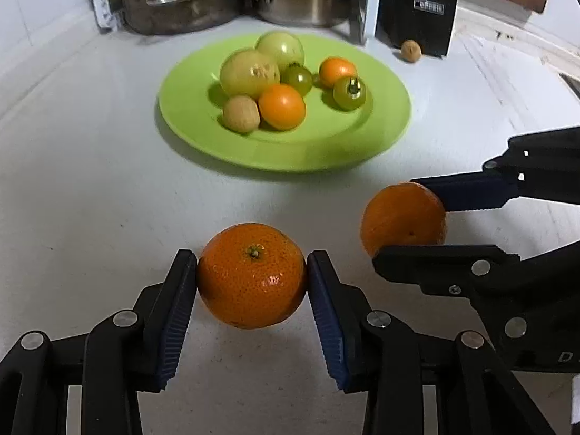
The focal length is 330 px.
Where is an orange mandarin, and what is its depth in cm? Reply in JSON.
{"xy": [253, 287], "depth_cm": 10.5}
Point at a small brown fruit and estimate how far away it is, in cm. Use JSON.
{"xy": [412, 49], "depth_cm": 33.8}
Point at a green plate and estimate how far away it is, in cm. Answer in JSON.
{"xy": [360, 144], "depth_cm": 22.2}
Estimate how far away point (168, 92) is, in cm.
27.1
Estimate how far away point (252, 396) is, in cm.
12.7
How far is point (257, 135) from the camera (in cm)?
24.7
